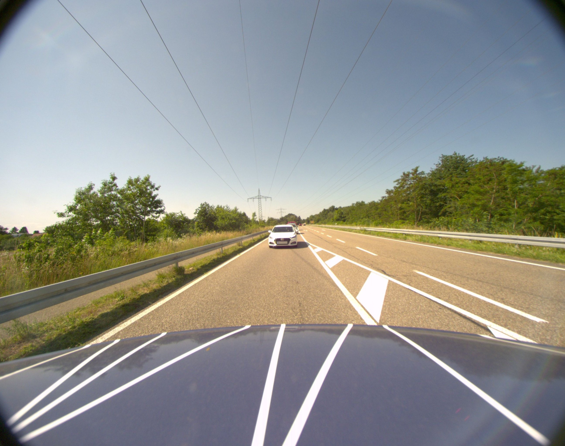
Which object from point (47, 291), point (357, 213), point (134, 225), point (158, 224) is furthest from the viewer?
point (357, 213)

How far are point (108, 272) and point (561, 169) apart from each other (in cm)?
2751

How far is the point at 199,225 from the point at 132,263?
16.6 meters

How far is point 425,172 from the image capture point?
2718cm

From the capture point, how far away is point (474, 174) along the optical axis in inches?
917

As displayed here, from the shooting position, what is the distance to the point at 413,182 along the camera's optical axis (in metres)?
28.9

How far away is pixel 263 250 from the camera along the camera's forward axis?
12.4 meters

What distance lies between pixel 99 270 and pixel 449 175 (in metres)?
35.9

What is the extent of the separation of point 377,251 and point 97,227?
23.8 meters

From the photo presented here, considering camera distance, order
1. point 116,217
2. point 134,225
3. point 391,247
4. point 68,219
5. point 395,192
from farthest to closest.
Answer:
point 395,192
point 134,225
point 116,217
point 68,219
point 391,247

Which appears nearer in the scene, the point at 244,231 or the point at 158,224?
the point at 158,224

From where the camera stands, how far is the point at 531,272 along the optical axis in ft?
19.2

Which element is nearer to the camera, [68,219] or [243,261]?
[243,261]

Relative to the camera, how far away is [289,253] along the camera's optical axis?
1112 cm

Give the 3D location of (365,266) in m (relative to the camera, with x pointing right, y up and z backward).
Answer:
(3.03, -1.54, -7.36)

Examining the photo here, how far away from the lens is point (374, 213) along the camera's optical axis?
46768 millimetres

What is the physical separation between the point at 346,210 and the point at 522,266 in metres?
61.0

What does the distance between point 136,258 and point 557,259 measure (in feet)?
52.7

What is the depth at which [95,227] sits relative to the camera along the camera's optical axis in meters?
18.4

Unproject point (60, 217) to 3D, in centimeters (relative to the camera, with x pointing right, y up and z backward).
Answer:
(-1740, 59, -1548)

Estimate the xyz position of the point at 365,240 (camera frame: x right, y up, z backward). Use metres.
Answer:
(6.92, -1.29, -16.68)

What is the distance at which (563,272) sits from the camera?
5.71 m

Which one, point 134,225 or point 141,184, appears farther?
point 134,225
